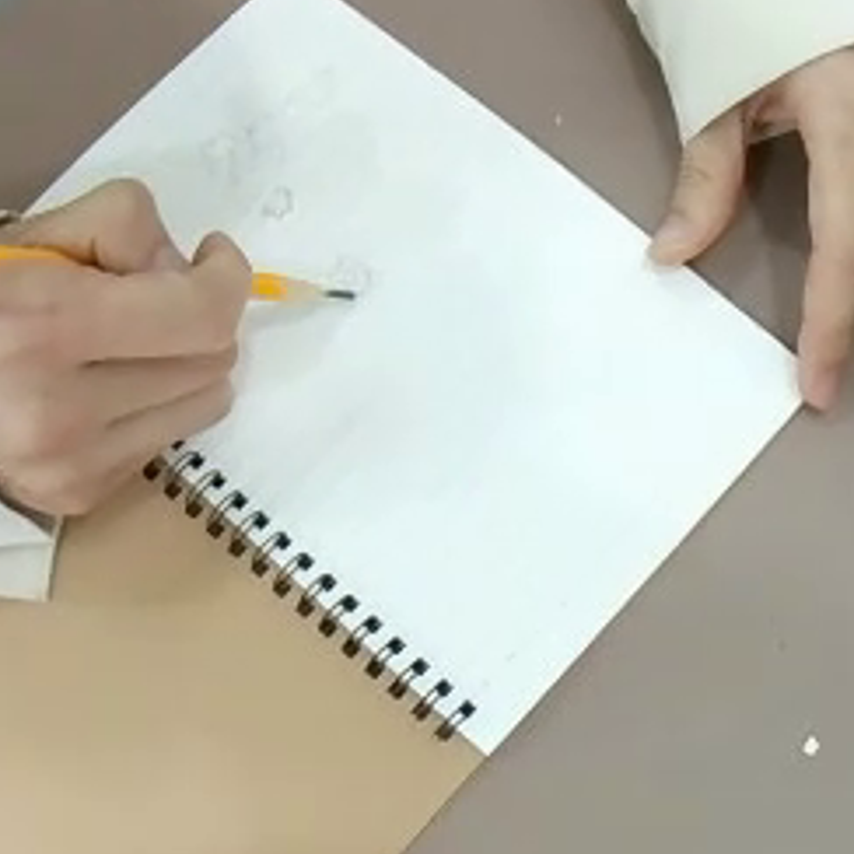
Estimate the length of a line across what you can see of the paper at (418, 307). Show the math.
Physical span ≈ 13.7 cm
Edges: (233, 512), (552, 159)
Span in pixels = √((552 − 233)² + (512 − 159)²) = 476 px
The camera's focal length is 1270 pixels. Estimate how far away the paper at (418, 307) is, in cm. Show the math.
Distance = focal length × physical span / span in pixels = 1270 × 13.7 / 476 = 36.6 cm
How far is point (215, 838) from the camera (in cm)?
33.2
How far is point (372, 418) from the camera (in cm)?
34.5
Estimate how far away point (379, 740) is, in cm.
33.4
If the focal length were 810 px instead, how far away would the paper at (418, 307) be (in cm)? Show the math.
Distance = focal length × physical span / span in pixels = 810 × 13.7 / 476 = 23.3 cm
